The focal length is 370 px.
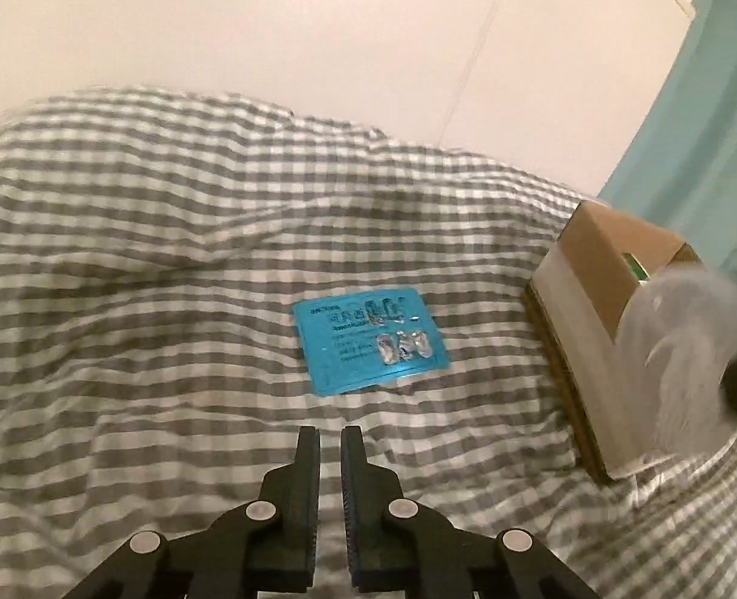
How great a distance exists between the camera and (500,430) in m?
0.23

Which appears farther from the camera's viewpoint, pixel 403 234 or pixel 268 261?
pixel 403 234

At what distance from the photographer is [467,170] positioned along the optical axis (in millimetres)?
374

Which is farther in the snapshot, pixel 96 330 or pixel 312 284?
pixel 312 284

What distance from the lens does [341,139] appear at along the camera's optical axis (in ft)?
1.09

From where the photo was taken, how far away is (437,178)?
0.36 m

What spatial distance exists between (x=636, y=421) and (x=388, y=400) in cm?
17.0

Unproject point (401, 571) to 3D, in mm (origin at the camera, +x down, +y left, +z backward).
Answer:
(55, -8, -62)

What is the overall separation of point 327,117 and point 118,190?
0.22 meters

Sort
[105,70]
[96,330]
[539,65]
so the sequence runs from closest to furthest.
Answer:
[96,330] → [105,70] → [539,65]

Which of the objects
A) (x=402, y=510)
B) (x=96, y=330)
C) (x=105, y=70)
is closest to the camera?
(x=402, y=510)

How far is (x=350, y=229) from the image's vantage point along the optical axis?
30.6cm

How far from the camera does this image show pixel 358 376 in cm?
23.9

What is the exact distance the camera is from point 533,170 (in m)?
0.47

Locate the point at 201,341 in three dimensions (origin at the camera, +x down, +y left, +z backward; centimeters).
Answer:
(2.5, 10.5, -21.8)

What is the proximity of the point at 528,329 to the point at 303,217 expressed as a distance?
0.685 ft

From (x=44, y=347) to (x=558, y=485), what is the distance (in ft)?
1.09

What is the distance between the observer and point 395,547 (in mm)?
67

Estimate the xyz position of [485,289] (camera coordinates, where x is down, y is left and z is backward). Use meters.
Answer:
(-0.010, -0.099, -0.308)

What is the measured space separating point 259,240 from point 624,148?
0.57 m

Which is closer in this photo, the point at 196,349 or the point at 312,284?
the point at 196,349

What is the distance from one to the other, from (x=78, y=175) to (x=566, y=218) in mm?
497

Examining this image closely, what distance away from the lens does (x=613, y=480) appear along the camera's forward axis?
0.666ft
